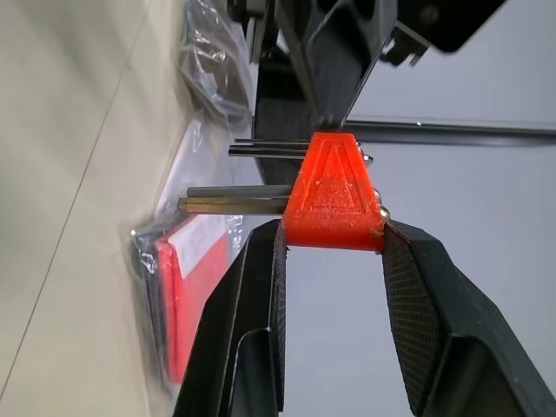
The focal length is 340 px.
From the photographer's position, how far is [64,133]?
0.231m

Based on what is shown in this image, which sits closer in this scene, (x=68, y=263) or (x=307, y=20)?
(x=307, y=20)

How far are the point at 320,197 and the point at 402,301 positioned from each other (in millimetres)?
36

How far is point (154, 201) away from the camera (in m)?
0.370

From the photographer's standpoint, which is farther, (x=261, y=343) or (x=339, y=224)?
(x=339, y=224)

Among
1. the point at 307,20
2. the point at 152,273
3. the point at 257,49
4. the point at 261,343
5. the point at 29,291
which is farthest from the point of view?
the point at 152,273

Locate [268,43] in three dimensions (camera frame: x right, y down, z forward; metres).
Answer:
(-0.002, -0.063, 0.131)

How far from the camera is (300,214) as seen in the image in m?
0.095

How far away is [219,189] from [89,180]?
0.194 m

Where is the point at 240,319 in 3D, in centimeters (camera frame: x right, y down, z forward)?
(-0.6, 2.0, 6.3)

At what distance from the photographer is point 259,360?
6.1cm

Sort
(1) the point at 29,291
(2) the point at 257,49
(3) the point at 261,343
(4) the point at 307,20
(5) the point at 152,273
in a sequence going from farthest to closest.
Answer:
(5) the point at 152,273 > (1) the point at 29,291 > (2) the point at 257,49 > (4) the point at 307,20 > (3) the point at 261,343

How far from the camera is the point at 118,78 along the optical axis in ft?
0.948

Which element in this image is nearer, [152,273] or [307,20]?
[307,20]

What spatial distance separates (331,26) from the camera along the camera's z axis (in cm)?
9.6

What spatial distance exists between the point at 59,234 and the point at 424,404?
9.87 inches

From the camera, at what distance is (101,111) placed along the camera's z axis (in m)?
0.268

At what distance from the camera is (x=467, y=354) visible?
0.190 feet

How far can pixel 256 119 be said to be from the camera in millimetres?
159

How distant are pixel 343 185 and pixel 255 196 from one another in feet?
0.097

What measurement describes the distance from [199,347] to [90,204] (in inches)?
9.80

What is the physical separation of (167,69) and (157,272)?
0.222 metres

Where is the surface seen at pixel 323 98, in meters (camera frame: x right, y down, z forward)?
(0.016, -0.034, 0.107)
